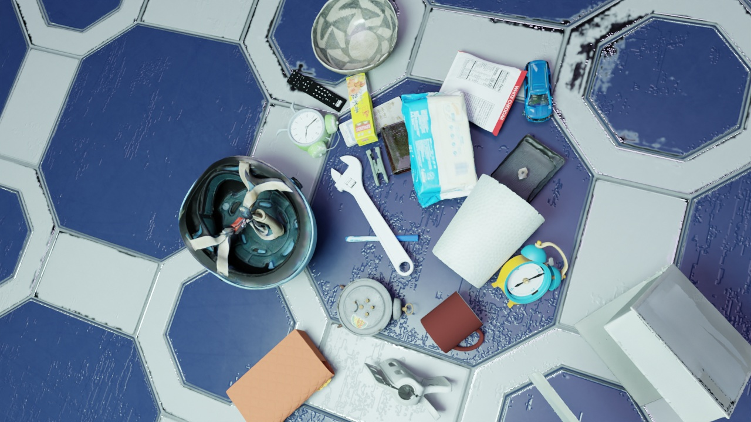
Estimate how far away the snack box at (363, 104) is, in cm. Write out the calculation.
Opposite edges: (355, 74), (366, 144)
Actual span ≈ 14.1 cm
Apparent span = √((366 − 355)² + (144 − 74)²) = 71 px
Focal length ≈ 540 px
Distance from the camera = focal length × actual span / apparent span = 540 × 14.1 / 71 = 107.2 cm
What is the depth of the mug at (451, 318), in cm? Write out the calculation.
Opposite edges: (439, 303), (476, 348)
Actual span ≈ 10.1 cm
Apparent span = √((476 − 439)² + (348 − 303)²) = 58 px
Distance from the camera = focal length × actual span / apparent span = 540 × 10.1 / 58 = 94.0 cm
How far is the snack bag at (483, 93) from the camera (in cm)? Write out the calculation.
Opposite edges: (447, 73), (512, 104)
Actual span ≈ 13.8 cm
Apparent span = √((512 − 447)² + (104 − 73)²) = 72 px
Distance from the camera = focal length × actual span / apparent span = 540 × 13.8 / 72 = 103.5 cm
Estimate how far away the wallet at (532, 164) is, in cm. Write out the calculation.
Opposite edges: (547, 147), (510, 189)
Actual span ≈ 10.3 cm
Apparent span = √((547 − 510)² + (189 − 147)²) = 56 px
Distance from the camera = focal length × actual span / apparent span = 540 × 10.3 / 56 = 99.3 cm
